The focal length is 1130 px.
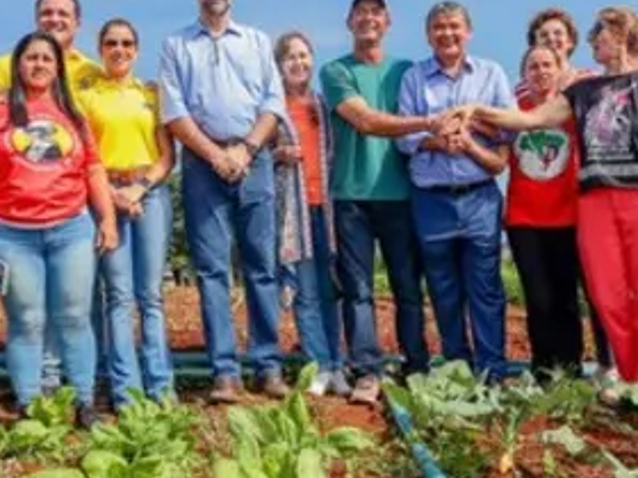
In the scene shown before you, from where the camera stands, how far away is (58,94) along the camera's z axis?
14.8 feet

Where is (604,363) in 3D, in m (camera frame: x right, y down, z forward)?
(1.30, 0.56, 5.10)

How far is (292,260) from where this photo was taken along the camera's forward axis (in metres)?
5.00

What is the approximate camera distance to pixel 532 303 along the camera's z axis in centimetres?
484

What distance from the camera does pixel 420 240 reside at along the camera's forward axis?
489cm

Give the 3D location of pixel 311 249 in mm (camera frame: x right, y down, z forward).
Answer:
(-33, 48, 5244)

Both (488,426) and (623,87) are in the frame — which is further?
(623,87)

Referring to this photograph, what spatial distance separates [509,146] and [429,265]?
24.1 inches

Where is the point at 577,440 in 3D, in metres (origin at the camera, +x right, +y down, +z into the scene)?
(0.76, 0.59, 3.29)

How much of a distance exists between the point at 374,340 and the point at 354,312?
16cm

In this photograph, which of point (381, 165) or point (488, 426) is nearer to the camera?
point (488, 426)

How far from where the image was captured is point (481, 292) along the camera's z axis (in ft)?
15.7

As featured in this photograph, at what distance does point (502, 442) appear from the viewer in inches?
137

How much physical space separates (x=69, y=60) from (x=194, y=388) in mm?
1715

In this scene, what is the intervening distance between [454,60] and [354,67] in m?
0.44

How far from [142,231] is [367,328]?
1.07 metres

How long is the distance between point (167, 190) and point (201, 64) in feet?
1.83

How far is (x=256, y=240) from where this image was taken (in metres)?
4.79

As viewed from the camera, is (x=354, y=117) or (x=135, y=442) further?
(x=354, y=117)

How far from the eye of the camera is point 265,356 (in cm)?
488

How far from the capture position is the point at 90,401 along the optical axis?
14.4 ft
